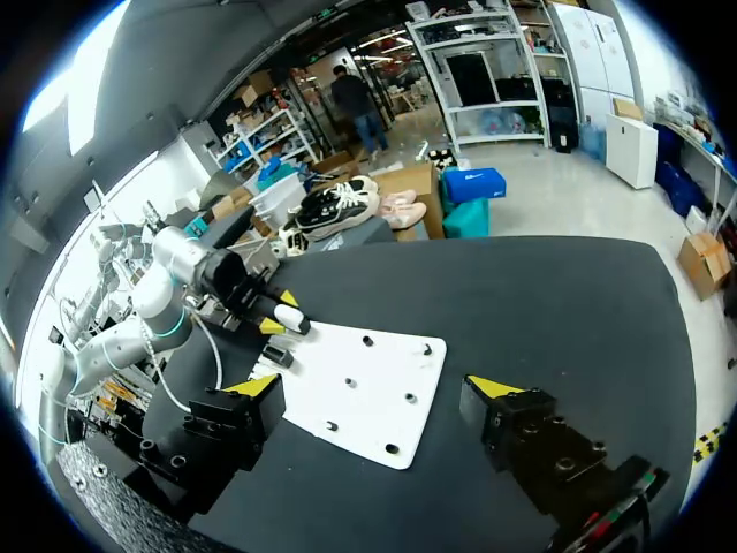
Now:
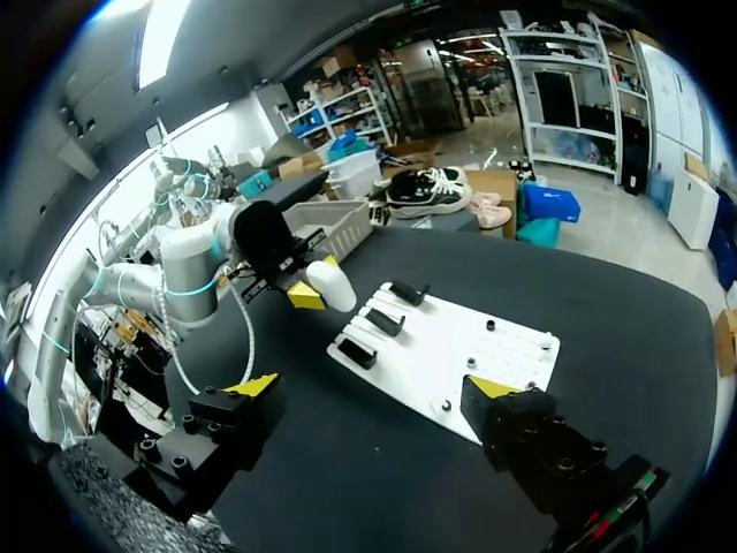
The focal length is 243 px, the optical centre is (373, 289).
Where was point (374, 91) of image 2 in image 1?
[293, 112]
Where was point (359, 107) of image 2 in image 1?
[282, 131]
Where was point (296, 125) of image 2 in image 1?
[225, 160]
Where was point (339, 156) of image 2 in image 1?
[267, 184]
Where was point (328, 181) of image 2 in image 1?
[258, 214]
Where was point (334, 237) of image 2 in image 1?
hidden
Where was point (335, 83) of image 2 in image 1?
[255, 111]
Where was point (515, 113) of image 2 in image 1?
[435, 102]
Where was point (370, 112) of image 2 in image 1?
[292, 133]
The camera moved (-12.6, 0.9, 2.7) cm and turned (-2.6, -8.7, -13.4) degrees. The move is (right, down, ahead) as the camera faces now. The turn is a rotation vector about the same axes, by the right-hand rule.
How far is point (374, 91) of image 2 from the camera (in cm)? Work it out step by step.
Same point in image 1: (293, 112)
Lens distortion: too large to triangulate
Depth ≈ 258.3 cm
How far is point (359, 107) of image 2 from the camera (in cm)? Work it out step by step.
Same point in image 1: (282, 131)
Lens distortion: too large to triangulate
Depth ≈ 300.4 cm
